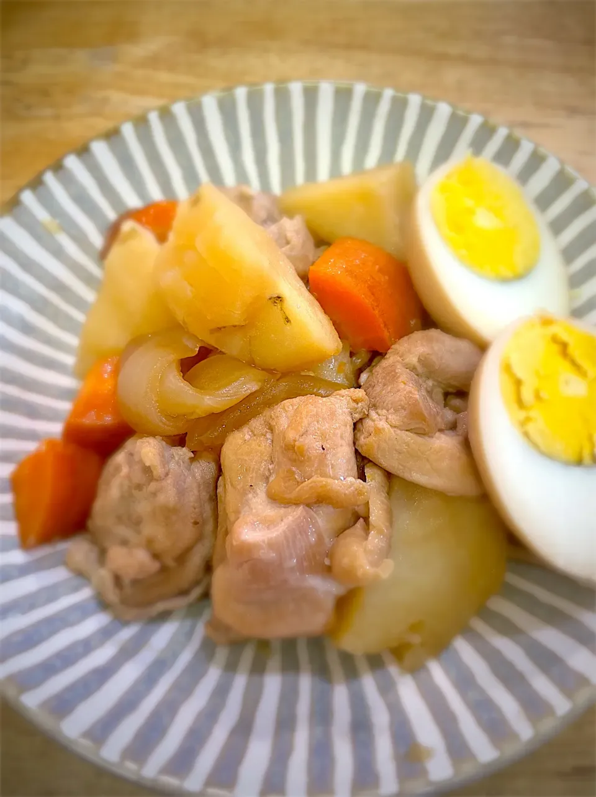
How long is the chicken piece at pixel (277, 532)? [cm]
Around 6.2 cm.
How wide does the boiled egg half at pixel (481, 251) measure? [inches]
Around 1.7 in.
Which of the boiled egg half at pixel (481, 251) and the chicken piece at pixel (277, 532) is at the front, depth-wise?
The chicken piece.
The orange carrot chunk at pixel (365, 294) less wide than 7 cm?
Yes.
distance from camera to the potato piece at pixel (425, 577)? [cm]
Around 18.5 cm.
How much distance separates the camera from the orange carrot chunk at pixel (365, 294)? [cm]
Around 20.1 cm.
